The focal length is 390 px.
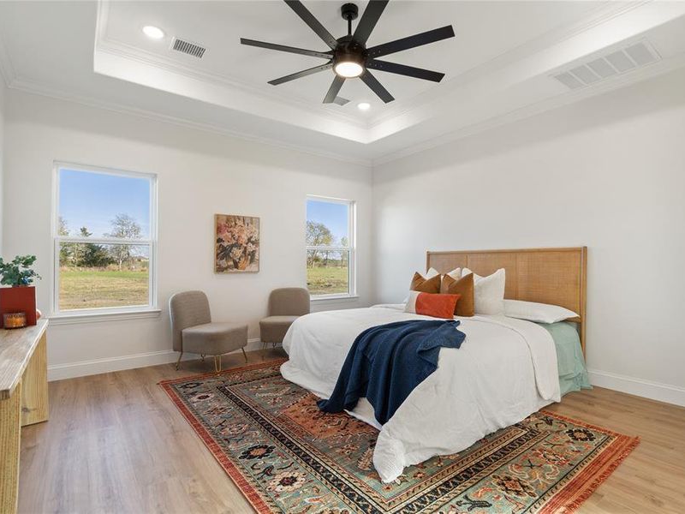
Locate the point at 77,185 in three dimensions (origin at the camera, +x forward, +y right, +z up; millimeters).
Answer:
(4155, -2772, 750)

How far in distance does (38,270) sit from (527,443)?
4.49 m

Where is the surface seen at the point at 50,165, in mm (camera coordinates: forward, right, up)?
(3894, -2852, 894)

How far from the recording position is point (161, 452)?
2435 millimetres

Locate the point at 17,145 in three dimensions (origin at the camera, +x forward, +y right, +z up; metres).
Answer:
(3.73, -3.03, 1.05)

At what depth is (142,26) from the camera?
326 cm

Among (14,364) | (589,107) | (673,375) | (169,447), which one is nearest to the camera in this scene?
(14,364)

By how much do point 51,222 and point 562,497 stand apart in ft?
15.6

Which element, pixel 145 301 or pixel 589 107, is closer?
pixel 589 107

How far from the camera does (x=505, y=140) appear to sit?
4.42 meters

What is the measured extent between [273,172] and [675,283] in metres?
4.54

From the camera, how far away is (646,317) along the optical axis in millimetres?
3290

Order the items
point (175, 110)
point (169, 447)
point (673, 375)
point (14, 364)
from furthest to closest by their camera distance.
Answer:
point (175, 110), point (673, 375), point (169, 447), point (14, 364)

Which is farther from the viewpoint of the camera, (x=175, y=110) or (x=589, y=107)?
(x=175, y=110)

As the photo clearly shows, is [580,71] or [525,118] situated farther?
[525,118]

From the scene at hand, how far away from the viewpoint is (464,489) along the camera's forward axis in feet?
6.52

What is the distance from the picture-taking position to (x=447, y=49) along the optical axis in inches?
136

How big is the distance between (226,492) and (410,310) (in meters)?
2.46

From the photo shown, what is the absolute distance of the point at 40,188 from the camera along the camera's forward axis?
3.85m

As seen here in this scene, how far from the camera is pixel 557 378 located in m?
3.16

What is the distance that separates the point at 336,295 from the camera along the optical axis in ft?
19.9

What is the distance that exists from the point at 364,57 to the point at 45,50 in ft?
8.42

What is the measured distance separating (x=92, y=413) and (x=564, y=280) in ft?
14.2
